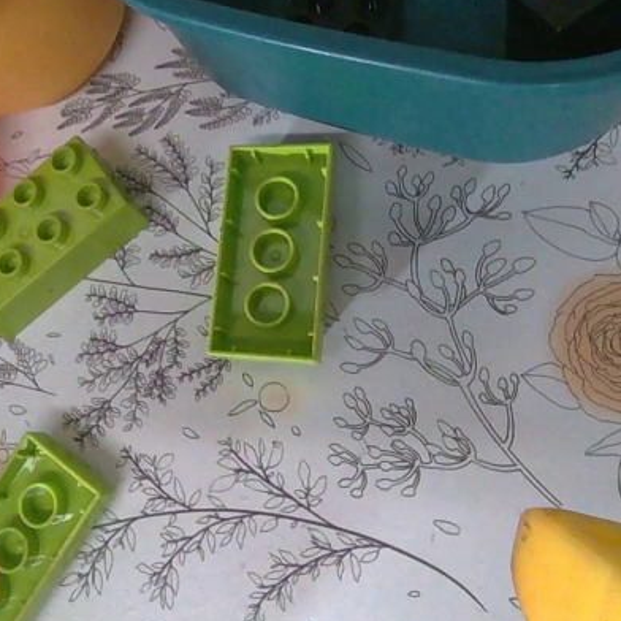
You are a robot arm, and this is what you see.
**quick one: does the lime-green lego seen at (276, 222) move right or left to get to the lime-green brick seen at (64, 219)?
A) right
B) left**
B) left

**which way does the teal tub seen at (438, 89) need to move to get to the lime-green lego seen at (276, 222)? left or right?
A) right
B) left**
B) left

**To reach the orange container seen at (26, 34), does the teal tub seen at (438, 89) need to go left or right, judging by the image?
A) right
B) left**
B) left

